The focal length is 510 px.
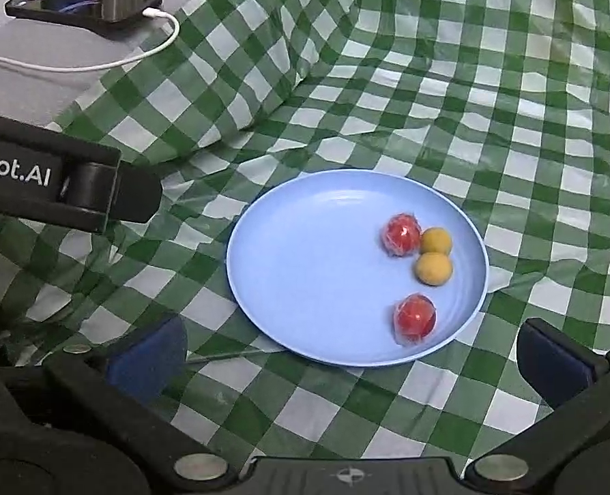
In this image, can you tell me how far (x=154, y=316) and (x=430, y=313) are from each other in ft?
0.66

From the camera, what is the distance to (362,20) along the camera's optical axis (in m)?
0.67

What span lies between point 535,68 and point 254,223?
431 millimetres

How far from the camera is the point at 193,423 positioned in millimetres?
310

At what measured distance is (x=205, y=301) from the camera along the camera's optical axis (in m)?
0.38

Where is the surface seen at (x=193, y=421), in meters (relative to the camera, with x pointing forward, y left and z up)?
(0.311, 0.073, -0.112)

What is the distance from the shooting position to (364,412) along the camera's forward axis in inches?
12.63

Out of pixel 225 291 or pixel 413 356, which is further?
pixel 225 291

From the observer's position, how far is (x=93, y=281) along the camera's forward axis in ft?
1.26

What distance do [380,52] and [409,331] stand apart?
17.58 inches

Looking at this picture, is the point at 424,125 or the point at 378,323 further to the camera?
the point at 424,125

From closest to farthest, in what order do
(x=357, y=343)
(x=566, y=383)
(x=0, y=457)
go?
(x=0, y=457) → (x=566, y=383) → (x=357, y=343)

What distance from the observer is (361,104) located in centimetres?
56.5

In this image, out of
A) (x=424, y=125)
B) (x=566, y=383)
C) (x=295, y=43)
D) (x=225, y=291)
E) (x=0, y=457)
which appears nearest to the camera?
(x=0, y=457)

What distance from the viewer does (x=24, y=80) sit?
13.63 inches

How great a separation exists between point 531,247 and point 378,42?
0.39 m

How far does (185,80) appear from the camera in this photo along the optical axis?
0.44m

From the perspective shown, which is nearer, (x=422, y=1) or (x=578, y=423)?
(x=578, y=423)

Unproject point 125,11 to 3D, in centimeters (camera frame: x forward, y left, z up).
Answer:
(39.4, 16.2, 20.1)

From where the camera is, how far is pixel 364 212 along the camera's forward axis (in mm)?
438

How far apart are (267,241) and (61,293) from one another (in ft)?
0.56

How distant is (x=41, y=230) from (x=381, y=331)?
9.84 inches

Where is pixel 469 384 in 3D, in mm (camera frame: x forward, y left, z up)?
(327, -110, -96)
